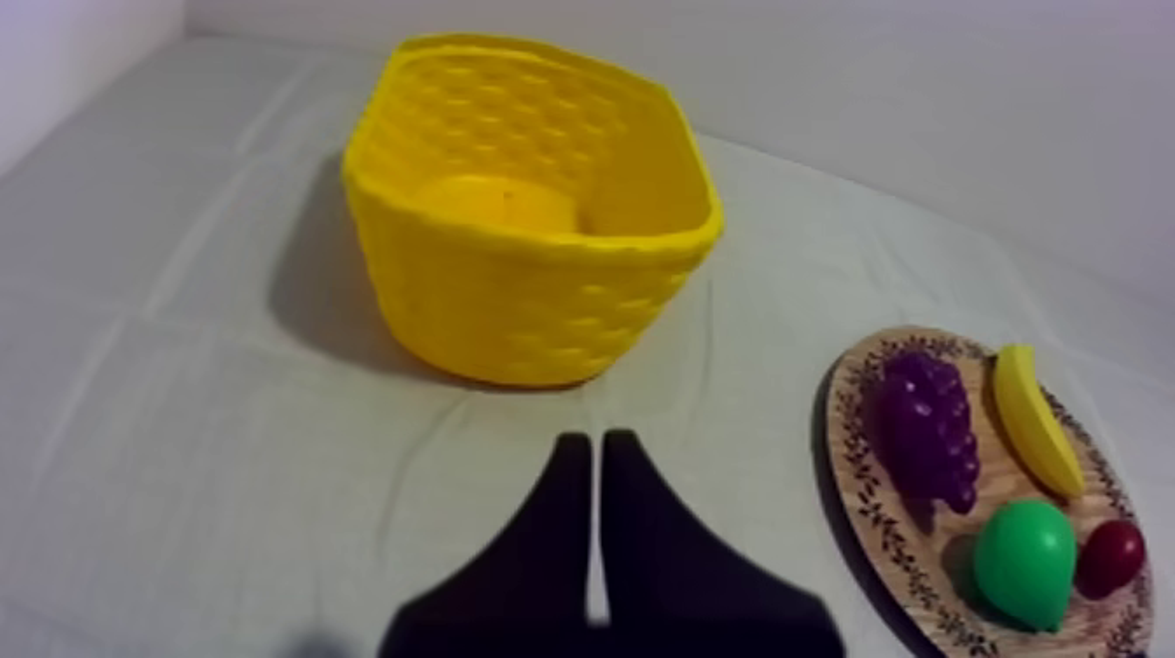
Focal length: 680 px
Where would you grab the banana, its left or right side, to pull it in toward the middle of the image?
left
Claim one: the basket at pixel (532, 200) is bigger than the banana. Claim two: the banana is bigger than the basket at pixel (532, 200). Which claim is true, claim one or claim two?
claim one
Which would use up more space in a suitcase: the banana or the basket at pixel (532, 200)?
the basket
